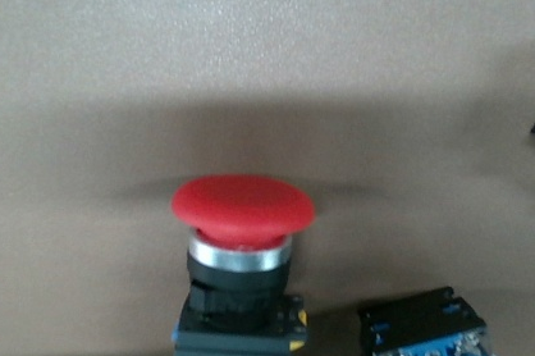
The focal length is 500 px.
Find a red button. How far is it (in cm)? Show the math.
Pixel: (241, 211)
Opposite edges: (174, 211), (314, 211)
Size in the image = 314 - 174 = 140 px
Actual size: about 3.7 cm
Distance from the camera = focal length * actual size / size in the image = 500 * 3.7 / 140 = 13.2 cm
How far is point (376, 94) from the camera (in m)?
0.145
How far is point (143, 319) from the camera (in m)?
0.167
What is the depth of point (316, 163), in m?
0.151
